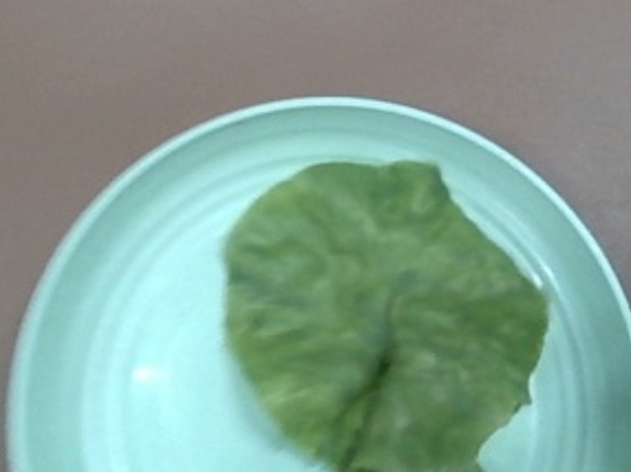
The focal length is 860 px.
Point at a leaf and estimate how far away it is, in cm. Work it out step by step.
Pixel: (384, 327)
Edge pixels: (311, 458), (527, 280)
Size in the image = sqrt((527 - 311)^2 + (458 - 280)^2) = 280 px
Real size ≈ 9.4 cm
Distance = focal length * real size / size in the image = 860 * 9.4 / 280 = 28.9 cm
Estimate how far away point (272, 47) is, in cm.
32.9
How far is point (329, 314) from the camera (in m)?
0.29
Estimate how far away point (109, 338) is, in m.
0.28
